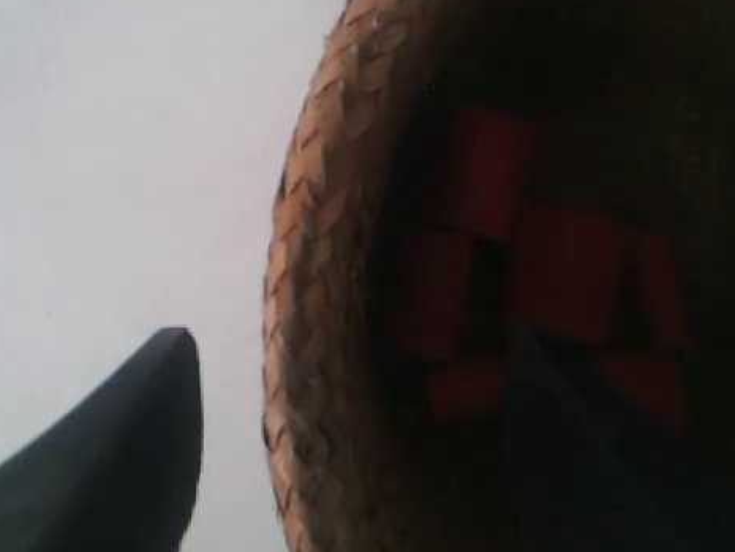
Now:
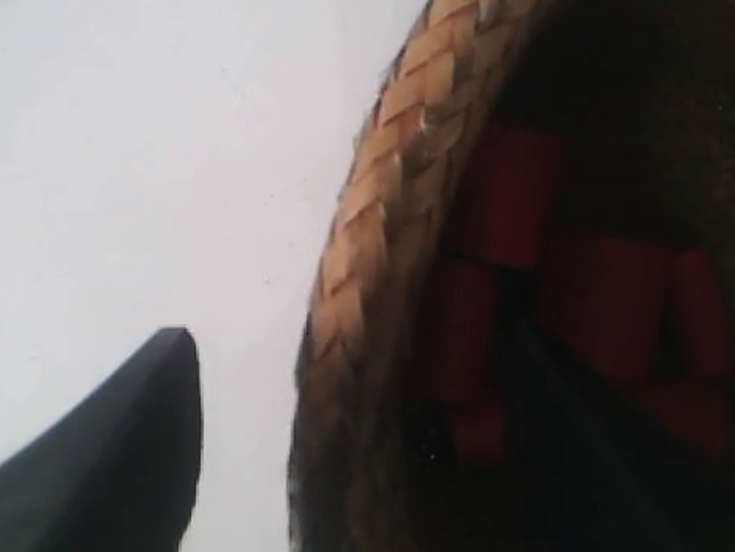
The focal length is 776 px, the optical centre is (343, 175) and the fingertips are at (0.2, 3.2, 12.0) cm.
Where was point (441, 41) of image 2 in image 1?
out of view
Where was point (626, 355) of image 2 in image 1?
[589, 321]
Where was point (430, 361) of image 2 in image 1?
[410, 322]
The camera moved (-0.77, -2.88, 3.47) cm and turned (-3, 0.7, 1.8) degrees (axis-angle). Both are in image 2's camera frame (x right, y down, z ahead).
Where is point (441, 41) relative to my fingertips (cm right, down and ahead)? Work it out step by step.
Same point in image 1: out of view, so can't triangulate
Depth by eye ≈ 11.2 cm
Right of the camera = (x - centre x) · depth / focal length = (441 - 343) · 11.2 / 776 = 1.4 cm
Down from the camera = (y - centre y) · depth / focal length = (41 - 175) · 11.2 / 776 = -1.9 cm
From the fingertips = (right, down, depth) - fingertips = (1.4, -1.9, 11.2) - (0.2, 3.2, 12.0) = (1.2, -5.1, -0.8) cm
Between the fingers? no
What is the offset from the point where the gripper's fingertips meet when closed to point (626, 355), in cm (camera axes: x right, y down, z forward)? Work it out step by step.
Same point in image 1: (589, 321)
Lens distortion: small
Without the rotation = (589, 321) rotated by (3, -0.7, -1.8) degrees = (580, 271)
Shift in y = 271 - 355 = -84 px
Pixels from centre = 271 - 175 = 96 px
Depth = (focal length · move down - pixels from centre · move ahead) / shift = (776 · (-2.88) - 96 · 3.47) / (-84) = (-2234.88 - 333.12) / (-84) = -2568 / (-84) = 30.6 cm
Right of the camera = (x - centre x) · depth / focal length = (626 - 343) · 30.6 / 776 = 11.2 cm
Down from the camera = (y - centre y) · depth / focal length = (355 - 175) · 30.6 / 776 = 7.1 cm
From the fingertips = (right, down, depth) - fingertips = (11.2, 7.1, 30.6) - (0.2, 3.2, 12.0) = (11.0, 3.9, 18.6) cm
Between the fingers? no
